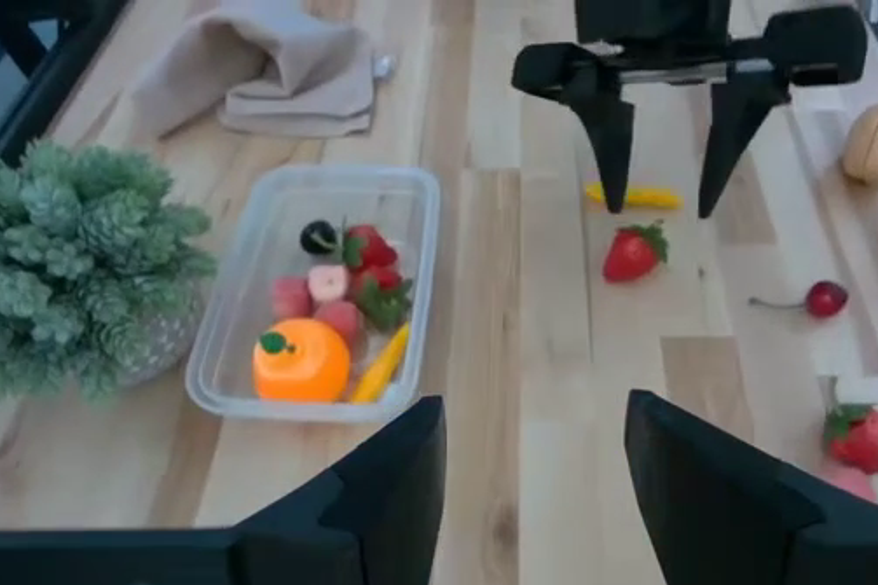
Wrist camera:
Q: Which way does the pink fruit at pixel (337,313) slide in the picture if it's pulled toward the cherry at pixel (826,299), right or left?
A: Right
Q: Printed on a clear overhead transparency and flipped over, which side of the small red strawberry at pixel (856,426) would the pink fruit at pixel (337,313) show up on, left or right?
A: Right
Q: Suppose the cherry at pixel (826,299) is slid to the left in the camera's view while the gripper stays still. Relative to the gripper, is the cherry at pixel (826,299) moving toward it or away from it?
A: Toward it
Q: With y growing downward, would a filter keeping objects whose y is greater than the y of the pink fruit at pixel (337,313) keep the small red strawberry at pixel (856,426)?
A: Yes
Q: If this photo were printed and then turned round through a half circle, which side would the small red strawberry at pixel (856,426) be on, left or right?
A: Left
